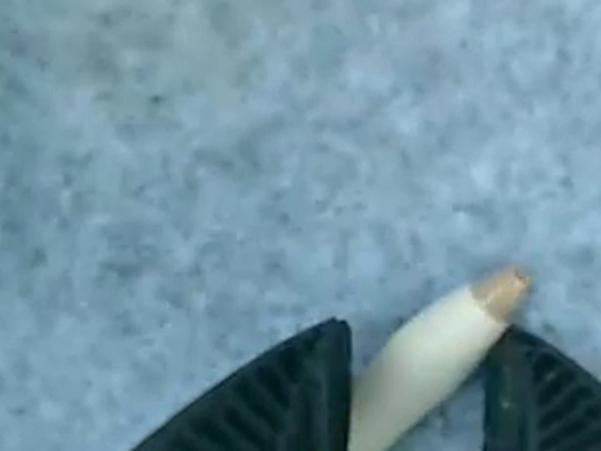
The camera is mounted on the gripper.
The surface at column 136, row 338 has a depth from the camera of thirteen centimetres.
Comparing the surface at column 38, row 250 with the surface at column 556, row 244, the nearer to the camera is the surface at column 556, row 244.
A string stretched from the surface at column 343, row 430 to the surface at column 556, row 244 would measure four centimetres.
